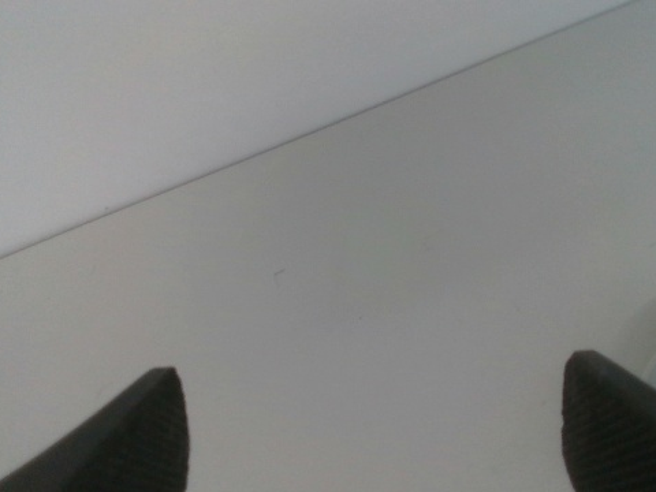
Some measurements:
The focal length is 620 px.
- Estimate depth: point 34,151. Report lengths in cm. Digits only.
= 46.1
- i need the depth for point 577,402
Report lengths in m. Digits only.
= 0.111
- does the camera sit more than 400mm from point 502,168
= yes
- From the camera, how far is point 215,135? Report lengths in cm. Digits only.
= 50.2
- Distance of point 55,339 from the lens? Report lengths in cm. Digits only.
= 48.4
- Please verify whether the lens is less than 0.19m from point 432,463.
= no
